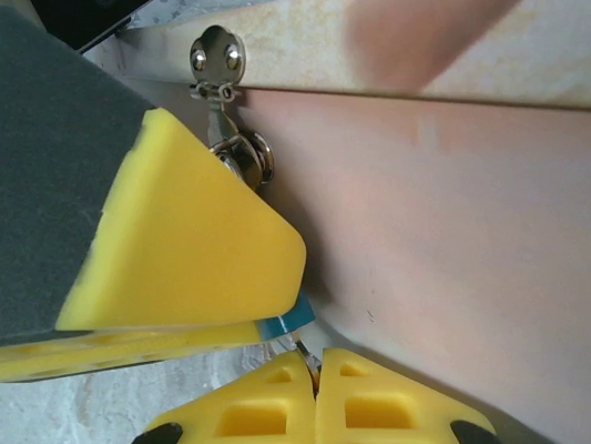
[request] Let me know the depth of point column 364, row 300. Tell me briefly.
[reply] Roughly 3.4 inches from the viewpoint.
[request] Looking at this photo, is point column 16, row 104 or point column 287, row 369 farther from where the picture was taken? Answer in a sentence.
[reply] Point column 287, row 369 sits farther back.
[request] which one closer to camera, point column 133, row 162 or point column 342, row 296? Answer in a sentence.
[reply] Pretty sure it's point column 133, row 162.
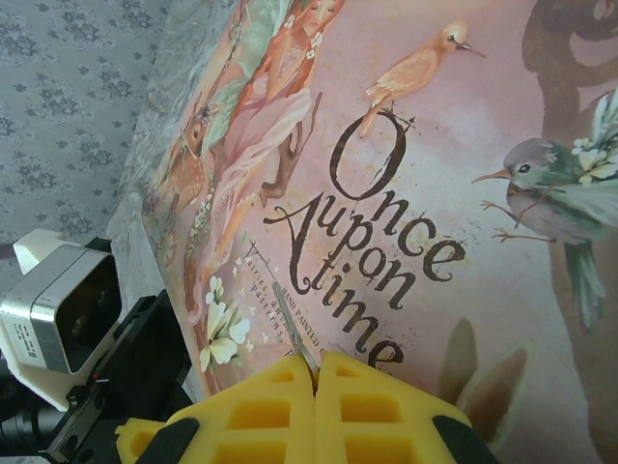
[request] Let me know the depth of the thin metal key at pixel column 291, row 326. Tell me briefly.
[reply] Roughly 4.6 inches from the viewpoint.
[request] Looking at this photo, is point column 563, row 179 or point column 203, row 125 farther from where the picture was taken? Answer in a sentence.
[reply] Point column 203, row 125 sits farther back.
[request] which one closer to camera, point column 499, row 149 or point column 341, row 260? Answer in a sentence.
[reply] Pretty sure it's point column 499, row 149.
